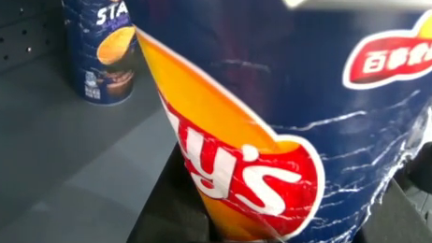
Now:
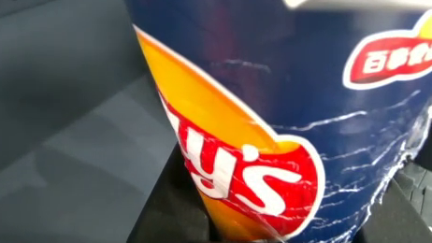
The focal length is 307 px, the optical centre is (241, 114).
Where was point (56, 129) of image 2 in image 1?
[67, 172]
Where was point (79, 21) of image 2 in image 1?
hidden
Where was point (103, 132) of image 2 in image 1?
[111, 172]
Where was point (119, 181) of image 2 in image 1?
[126, 221]
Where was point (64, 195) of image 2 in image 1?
[76, 238]
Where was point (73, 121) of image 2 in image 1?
[83, 163]
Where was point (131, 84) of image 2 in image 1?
[136, 123]
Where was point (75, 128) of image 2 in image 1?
[84, 170]
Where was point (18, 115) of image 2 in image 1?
[31, 160]
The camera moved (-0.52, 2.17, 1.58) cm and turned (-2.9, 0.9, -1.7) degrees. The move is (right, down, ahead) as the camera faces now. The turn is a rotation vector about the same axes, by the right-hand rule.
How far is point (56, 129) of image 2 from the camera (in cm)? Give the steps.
Match in image 1: (67, 172)
Lens distortion: small
With the camera's turn undone = (67, 172) rotated by (2.9, -0.9, 1.7) degrees = (61, 151)
Parallax in y = 151 - 129 = 22 px
Pixels from centre = 151 - 114 = 37 px
Depth = (focal length × move down - pixels from centre × move ahead) / parallax = (307 × 2.17 - 37 × 1.58) / 22 = (666.19 - 58.46) / 22 = 607.73 / 22 = 27.6 cm
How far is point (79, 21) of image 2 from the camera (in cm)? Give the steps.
Match in image 1: hidden, so can't triangulate
Depth ≈ 35.8 cm
